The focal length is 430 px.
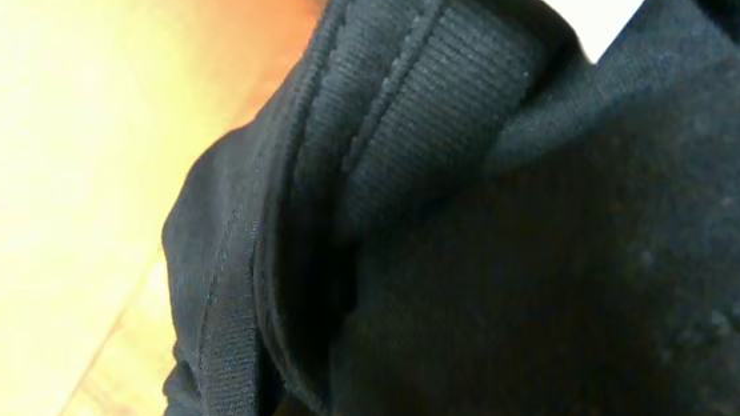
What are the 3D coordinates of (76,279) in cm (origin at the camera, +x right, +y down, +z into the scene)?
(-31.2, 7.6, 45.9)

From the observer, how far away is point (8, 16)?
1.189ft

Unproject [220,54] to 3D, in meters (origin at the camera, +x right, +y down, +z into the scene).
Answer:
(-0.174, -0.179, 0.503)

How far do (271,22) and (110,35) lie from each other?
189mm

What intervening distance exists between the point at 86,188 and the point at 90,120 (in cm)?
7.0

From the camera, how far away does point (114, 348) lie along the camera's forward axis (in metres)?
0.52

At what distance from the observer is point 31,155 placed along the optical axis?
397mm

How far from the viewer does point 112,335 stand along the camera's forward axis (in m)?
0.52

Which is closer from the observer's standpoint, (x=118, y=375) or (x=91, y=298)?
(x=91, y=298)

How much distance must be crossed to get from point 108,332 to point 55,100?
271 mm

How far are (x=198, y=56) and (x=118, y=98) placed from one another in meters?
0.10

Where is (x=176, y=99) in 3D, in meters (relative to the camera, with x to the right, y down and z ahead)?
(-0.216, -0.122, 0.483)

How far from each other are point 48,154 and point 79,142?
1.10 inches

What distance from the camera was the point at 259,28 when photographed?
0.53m

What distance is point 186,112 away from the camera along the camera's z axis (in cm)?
49.5

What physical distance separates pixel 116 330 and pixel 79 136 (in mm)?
239

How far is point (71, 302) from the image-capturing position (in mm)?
462

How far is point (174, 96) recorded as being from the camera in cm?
47.9

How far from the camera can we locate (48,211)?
419mm
